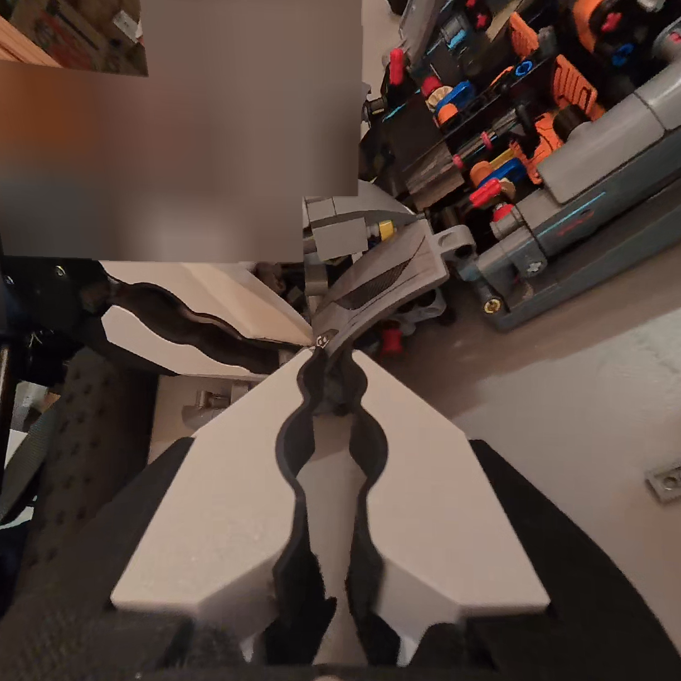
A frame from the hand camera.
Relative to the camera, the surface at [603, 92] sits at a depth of 13.7 cm.
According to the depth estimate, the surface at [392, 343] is 16.7 cm from the camera.
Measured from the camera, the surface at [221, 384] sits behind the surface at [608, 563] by 18.2 cm.
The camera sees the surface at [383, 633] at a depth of 14.0 cm.
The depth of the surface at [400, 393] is 10.9 cm.
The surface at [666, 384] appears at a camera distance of 12.6 cm.
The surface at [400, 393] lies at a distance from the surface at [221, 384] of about 16.2 cm.
